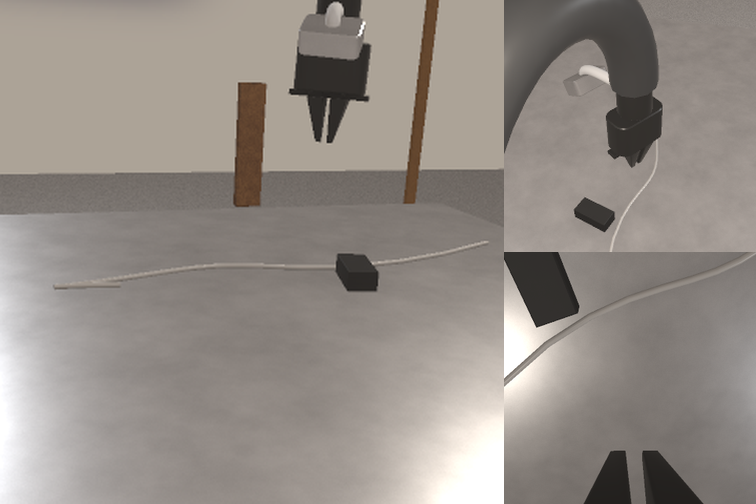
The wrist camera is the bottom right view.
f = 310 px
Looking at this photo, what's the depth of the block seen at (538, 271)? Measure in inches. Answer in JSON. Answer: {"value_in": 7.8}
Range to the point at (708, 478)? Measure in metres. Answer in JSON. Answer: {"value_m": 0.328}
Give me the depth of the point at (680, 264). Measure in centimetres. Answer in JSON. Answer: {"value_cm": 22.7}
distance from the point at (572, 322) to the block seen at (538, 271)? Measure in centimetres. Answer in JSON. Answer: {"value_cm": 5.0}
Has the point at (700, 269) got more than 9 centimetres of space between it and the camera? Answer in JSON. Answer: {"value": true}
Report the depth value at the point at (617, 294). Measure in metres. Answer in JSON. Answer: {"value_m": 0.232}
